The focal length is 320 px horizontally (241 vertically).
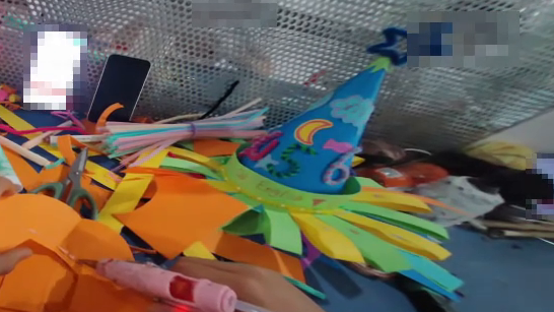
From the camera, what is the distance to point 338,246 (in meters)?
0.399

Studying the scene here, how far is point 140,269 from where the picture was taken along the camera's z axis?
223 millimetres

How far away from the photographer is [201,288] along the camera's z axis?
0.693ft

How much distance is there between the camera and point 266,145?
0.461 meters

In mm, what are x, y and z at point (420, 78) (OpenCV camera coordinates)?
(238, -201, 907)

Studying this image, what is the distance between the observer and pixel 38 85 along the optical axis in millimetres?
452

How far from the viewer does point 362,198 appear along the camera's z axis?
550 millimetres

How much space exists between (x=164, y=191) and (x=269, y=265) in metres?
0.152

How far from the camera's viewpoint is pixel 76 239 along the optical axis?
0.851 ft

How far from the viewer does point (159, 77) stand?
1222 millimetres

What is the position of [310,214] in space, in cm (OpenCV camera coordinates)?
(3.6, 9.1, 46.7)

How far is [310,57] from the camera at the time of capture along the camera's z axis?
4.817 feet

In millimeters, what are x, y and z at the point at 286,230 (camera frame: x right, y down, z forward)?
(11, 102, 395)

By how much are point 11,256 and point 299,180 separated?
0.342 m
